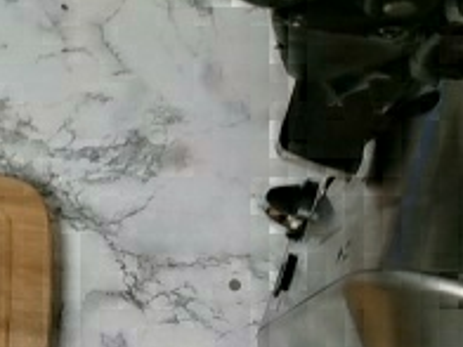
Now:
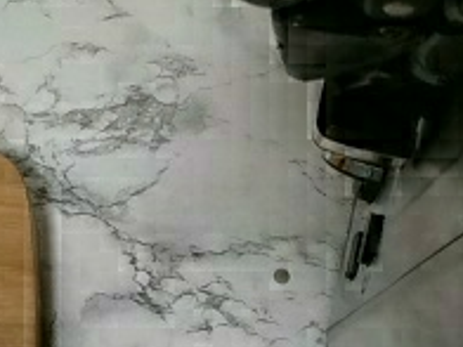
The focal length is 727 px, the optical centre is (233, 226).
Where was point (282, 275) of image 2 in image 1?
[235, 284]
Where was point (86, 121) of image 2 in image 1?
[94, 156]
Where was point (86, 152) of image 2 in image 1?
[93, 180]
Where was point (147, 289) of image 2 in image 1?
[132, 289]
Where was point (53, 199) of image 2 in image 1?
[66, 216]
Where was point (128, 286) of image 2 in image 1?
[118, 286]
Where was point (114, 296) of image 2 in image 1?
[107, 293]
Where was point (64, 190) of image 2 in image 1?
[75, 209]
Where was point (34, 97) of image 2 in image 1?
[56, 136]
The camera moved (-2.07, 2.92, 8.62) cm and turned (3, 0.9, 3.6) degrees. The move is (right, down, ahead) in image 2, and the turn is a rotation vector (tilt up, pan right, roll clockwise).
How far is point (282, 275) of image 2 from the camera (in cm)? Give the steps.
In image 1: (235, 284)
Lens distortion: small
Corrected for the turn = (235, 284) rotated by (-3, -0.9, -3.6) degrees = (228, 323)
Disparity in x = 228 − 282 = -54 px
Pixels from centre = 228 − 233 = -5 px
Depth = (focal length × move right − pixels from centre × move ahead) / disparity = (727 × (-2.07) − (-5) × 8.62) / (-54) = (-1504.89 − (-43.1)) / (-54) = -1461.79 / (-54) = 27.1 cm
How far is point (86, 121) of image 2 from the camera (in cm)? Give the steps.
In image 1: (94, 156)
Lens distortion: small
Corrected for the turn = (94, 156) rotated by (-3, -0.9, -3.6) degrees = (80, 203)
Disparity in y = 203 − 121 = 82 px
Pixels from centre = 203 − 226 = -23 px
Depth = (focal length × move down − pixels from centre × move ahead) / disparity = (727 × 2.92 − (-23) × 8.62) / 82 = (2122.84 − (-198.26)) / 82 = 2321.1 / 82 = 28.3 cm
